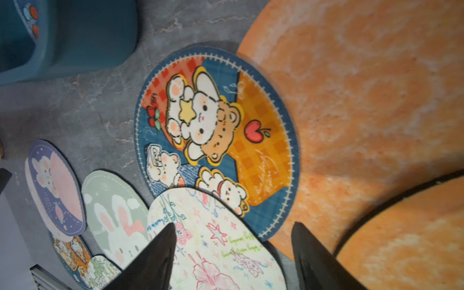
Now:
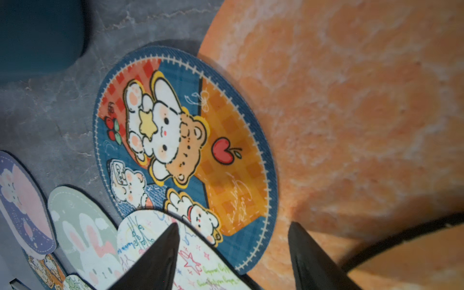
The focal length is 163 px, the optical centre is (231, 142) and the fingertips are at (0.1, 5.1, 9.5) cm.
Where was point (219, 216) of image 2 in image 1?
[248, 188]
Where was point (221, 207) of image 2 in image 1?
[250, 180]
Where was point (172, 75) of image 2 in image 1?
[213, 69]
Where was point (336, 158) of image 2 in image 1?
[349, 134]
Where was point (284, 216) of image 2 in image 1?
[304, 187]
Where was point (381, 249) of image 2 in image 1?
[385, 207]
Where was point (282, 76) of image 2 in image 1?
[307, 69]
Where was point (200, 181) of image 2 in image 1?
[232, 158]
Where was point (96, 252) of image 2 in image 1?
[125, 231]
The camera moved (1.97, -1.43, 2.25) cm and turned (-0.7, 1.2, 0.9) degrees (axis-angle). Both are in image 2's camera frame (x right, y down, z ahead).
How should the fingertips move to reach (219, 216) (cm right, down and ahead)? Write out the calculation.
In image 1: (248, 188)
Lens distortion: small
Without the rotation = (248, 188) rotated by (0.7, -1.2, -0.9) degrees = (245, 186)
Shift in y = 186 - 216 = -30 px
Pixels from centre = 186 - 142 = 44 px
Depth = (focal length · move down - pixels from centre · move ahead) / shift = (163 · (-1.43) - 44 · 2.25) / (-30) = (-233.09 - 99) / (-30) = -332.09 / (-30) = 11.1 cm
Right of the camera ≈ -0.8 cm
Down from the camera ≈ 4.7 cm
Offset = (right, down, depth) - fingertips = (-0.8, 4.7, 11.1) - (0.1, 5.1, 9.5) = (-0.9, -0.4, 1.6) cm
Between the fingers? no
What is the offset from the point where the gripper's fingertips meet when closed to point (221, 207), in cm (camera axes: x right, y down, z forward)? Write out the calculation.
In image 1: (250, 180)
Lens distortion: small
Without the rotation = (250, 180) rotated by (0.7, -1.2, -0.9) degrees = (247, 178)
Shift in y = 178 - 207 = -29 px
Pixels from centre = 178 - 142 = 36 px
Depth = (focal length · move down - pixels from centre · move ahead) / shift = (163 · (-1.43) - 36 · 2.25) / (-29) = (-233.09 - 81) / (-29) = -314.09 / (-29) = 10.8 cm
Right of the camera ≈ -0.7 cm
Down from the camera ≈ 4.0 cm
Offset = (right, down, depth) - fingertips = (-0.7, 4.0, 10.8) - (0.1, 5.1, 9.5) = (-0.8, -1.1, 1.3) cm
Between the fingers? no
